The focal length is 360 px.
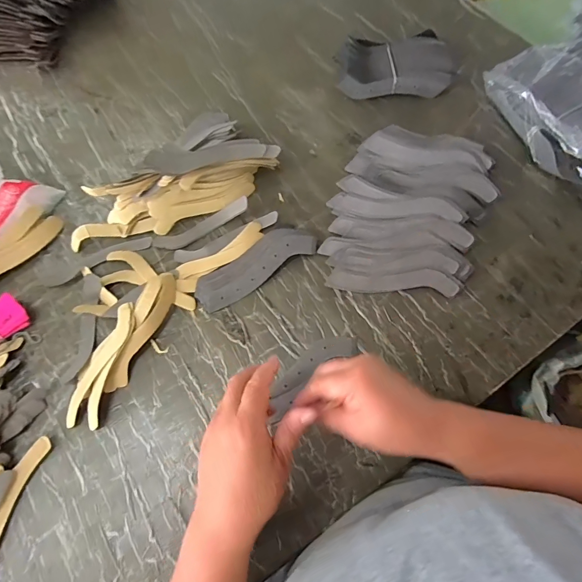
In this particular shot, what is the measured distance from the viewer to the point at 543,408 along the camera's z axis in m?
0.458

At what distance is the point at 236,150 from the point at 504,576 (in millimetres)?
500

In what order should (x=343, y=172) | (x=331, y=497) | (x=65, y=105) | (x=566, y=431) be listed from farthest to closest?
(x=65, y=105) > (x=343, y=172) > (x=331, y=497) > (x=566, y=431)

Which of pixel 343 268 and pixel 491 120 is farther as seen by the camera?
pixel 491 120

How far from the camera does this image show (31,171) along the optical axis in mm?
567

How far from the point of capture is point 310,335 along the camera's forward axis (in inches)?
17.24

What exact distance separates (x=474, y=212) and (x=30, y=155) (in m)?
0.669

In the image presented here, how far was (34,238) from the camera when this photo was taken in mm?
516

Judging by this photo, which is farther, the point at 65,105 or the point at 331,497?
the point at 65,105

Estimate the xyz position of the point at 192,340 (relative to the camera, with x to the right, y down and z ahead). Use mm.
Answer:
(-123, 62, 452)

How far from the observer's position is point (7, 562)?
38.0 cm

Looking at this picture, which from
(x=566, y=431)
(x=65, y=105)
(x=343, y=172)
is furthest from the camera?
(x=65, y=105)

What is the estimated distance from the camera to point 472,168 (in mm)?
466

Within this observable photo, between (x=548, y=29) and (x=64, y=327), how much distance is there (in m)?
0.912

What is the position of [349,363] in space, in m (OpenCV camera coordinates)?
(0.052, 0.064, 0.314)

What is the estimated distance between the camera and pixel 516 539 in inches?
8.44

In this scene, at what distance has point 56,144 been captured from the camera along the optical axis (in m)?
0.586

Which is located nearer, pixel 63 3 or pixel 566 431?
pixel 566 431

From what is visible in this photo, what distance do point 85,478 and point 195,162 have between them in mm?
400

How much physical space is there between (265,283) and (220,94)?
1.145 ft

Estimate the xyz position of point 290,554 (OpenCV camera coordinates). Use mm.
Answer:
(0, 266, 360)

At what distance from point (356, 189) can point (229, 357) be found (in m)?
0.270

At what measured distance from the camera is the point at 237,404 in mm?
306
